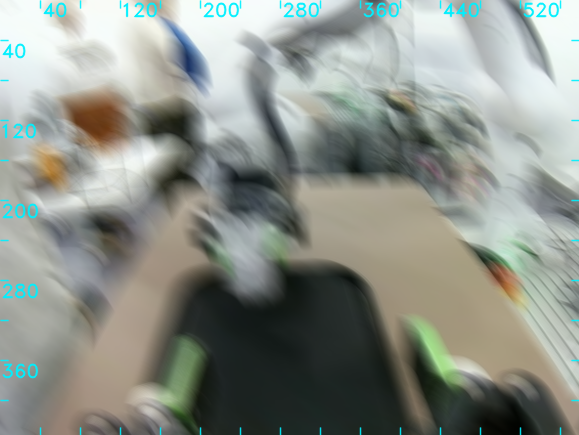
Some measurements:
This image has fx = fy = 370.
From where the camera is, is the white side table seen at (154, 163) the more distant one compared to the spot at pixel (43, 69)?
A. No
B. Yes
A.
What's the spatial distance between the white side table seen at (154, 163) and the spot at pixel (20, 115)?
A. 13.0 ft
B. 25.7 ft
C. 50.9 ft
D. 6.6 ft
A.
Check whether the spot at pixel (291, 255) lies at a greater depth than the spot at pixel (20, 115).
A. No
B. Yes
A.
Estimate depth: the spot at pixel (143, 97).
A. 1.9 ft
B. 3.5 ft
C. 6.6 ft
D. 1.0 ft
C.
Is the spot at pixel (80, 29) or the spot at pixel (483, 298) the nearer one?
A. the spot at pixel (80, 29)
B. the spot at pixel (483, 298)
B.
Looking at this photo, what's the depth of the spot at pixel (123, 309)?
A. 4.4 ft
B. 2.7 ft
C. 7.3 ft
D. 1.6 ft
D.
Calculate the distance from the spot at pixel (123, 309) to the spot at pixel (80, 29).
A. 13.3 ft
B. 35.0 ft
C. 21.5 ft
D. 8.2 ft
A.
